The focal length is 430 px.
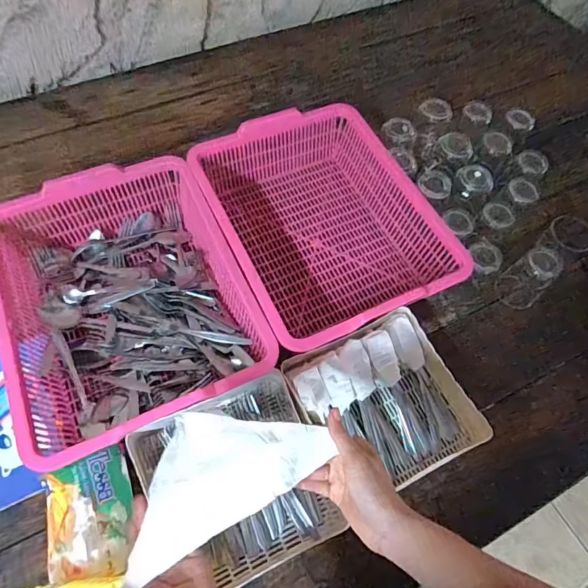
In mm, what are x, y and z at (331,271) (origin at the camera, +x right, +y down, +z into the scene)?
(62, -37, 721)

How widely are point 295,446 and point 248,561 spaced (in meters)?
0.234

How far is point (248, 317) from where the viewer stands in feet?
1.947

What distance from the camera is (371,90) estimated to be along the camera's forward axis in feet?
2.953

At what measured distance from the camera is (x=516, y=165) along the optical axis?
732 mm

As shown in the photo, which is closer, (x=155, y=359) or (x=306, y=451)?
(x=306, y=451)

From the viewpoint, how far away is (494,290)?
0.689 meters

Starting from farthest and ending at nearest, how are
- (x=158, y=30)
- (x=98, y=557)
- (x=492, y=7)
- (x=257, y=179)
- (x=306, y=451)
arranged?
(x=492, y=7) → (x=158, y=30) → (x=257, y=179) → (x=98, y=557) → (x=306, y=451)

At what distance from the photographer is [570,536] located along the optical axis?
1178mm

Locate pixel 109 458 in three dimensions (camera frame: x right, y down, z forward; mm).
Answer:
(-232, 207, 544)

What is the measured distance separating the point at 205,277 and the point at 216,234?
9.0cm

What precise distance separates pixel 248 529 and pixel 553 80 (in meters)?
1.185

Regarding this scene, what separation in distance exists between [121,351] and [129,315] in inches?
2.09

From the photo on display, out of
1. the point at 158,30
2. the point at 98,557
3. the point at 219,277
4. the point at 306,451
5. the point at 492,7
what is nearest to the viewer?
the point at 306,451

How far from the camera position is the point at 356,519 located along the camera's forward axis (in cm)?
37.7

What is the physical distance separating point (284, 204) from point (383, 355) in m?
0.325

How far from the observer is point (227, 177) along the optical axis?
72.9 cm

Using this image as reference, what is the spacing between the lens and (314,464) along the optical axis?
1.302 ft

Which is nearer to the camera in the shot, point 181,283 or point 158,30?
point 181,283

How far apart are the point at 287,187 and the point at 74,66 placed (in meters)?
0.564

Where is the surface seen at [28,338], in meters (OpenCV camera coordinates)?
(-0.355, 0.060, 0.579)

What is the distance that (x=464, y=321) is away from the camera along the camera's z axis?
704 millimetres
